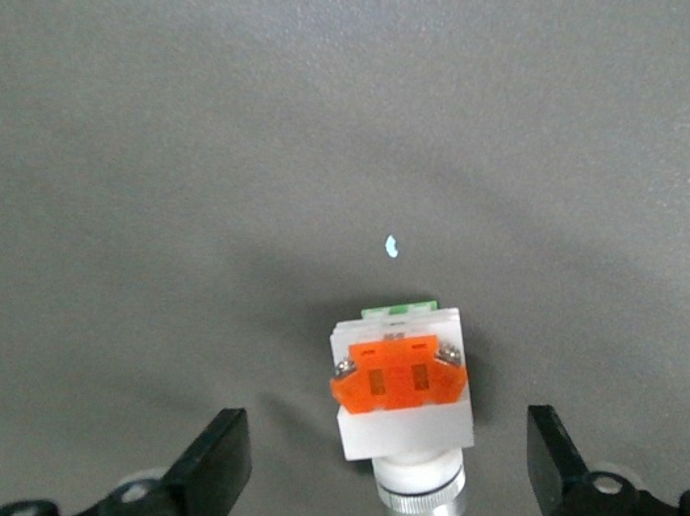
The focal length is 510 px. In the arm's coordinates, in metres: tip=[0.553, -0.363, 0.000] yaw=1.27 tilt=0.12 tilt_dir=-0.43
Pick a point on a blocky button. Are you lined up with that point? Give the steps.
Blocky button: at (398, 402)
Where the gripper would land: (389, 443)
Offset right in the picture ≈ 0.005 m
Offset up in the picture ≈ 0.027 m
Picture right, in the arm's axes = (cos(yaw), sin(yaw)) = (cos(1.27), sin(1.27)) = (0.296, 0.955)
Picture up, in the arm's axes = (-sin(yaw), cos(yaw)) = (-0.955, 0.296)
Move = offset right * picture right + offset up * picture up = 0.005 * (0.296, 0.955) + 0.027 * (-0.955, 0.296) = (-0.024, 0.013) m
Goal = tip + move = (0.553, -0.363) + (-0.024, 0.013) = (0.529, -0.350) m
Distance to move = sqrt((-0.024)^2 + 0.013^2) = 0.027 m
Lined up (within 0.02 m)? 0.027 >= 0.02, so no
